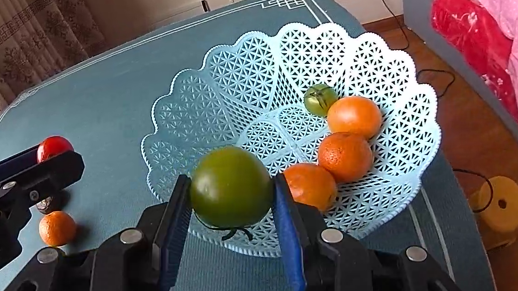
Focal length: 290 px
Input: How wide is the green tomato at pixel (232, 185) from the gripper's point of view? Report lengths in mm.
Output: I'd put it at 32 millimetres.
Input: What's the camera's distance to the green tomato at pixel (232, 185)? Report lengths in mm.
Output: I'd say 101 millimetres.
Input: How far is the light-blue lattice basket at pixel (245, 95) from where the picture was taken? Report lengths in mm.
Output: Depth: 274 millimetres.
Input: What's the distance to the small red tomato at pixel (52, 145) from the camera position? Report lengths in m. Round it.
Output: Close to 0.14 metres.
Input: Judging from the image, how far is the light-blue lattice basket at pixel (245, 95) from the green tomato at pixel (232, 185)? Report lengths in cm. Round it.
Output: I get 18 centimetres.
